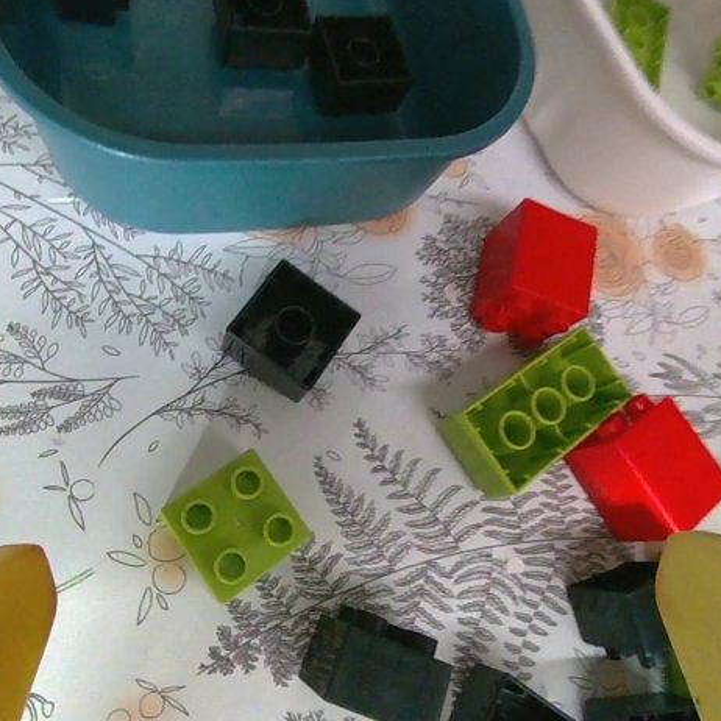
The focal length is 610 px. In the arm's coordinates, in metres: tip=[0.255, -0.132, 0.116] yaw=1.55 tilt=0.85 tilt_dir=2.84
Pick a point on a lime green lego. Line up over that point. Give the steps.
Lime green lego: pixel (234, 522)
Going straight down, the gripper lands at: (264, 572)
Offset right in the picture ≈ -0.009 m
Offset up in the picture ≈ 0.014 m
Picture right, in the arm's axes = (cos(yaw), sin(yaw)) = (cos(1.55), sin(1.55)) = (0.021, 1.000)
Picture up, in the arm's axes = (-sin(yaw), cos(yaw)) = (-1.000, 0.021)
Move = offset right × picture right + offset up × picture up = -0.009 × (0.021, 1.000) + 0.014 × (-1.000, 0.021) = (-0.014, -0.009) m
Target = tip + move = (0.255, -0.132) + (-0.014, -0.009) = (0.241, -0.141) m
Distance to move = √((-0.014)² + (-0.009)²) = 0.017 m
Lined up already (within 0.02 m)? 0.017 < 0.02, so yes
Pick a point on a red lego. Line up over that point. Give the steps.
Red lego: pixel (646, 470)
Going straight down, the gripper lands at: (264, 572)
Offset right in the picture ≈ 0.123 m
Offset up in the picture ≈ 0.031 m
Picture right, in the arm's axes = (cos(yaw), sin(yaw)) = (cos(1.55), sin(1.55)) = (0.021, 1.000)
Picture up, in the arm's axes = (-sin(yaw), cos(yaw)) = (-1.000, 0.021)
Move = offset right × picture right + offset up × picture up = 0.123 × (0.021, 1.000) + 0.031 × (-1.000, 0.021) = (-0.028, 0.124) m
Target = tip + move = (0.255, -0.132) + (-0.028, 0.124) = (0.227, -0.008) m
Distance to move = √((-0.028)² + 0.124²) = 0.127 m
Lined up already (within 0.02 m)? 0.127 ≥ 0.02, so no
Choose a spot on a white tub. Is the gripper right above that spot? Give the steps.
White tub: pixel (640, 152)
Going straight down, the gripper lands at: (264, 572)
Offset right in the picture ≈ 0.129 m
Offset up in the picture ≈ 0.145 m
Picture right, in the arm's axes = (cos(yaw), sin(yaw)) = (cos(1.55), sin(1.55)) = (0.021, 1.000)
Picture up, in the arm's axes = (-sin(yaw), cos(yaw)) = (-1.000, 0.021)
Move = offset right × picture right + offset up × picture up = 0.129 × (0.021, 1.000) + 0.145 × (-1.000, 0.021) = (-0.142, 0.132) m
Target = tip + move = (0.255, -0.132) + (-0.142, 0.132) = (0.113, 0.000) m
Distance to move = √((-0.142)² + 0.132²) = 0.194 m
Lined up (within 0.02 m)? 0.194 ≥ 0.02, so no
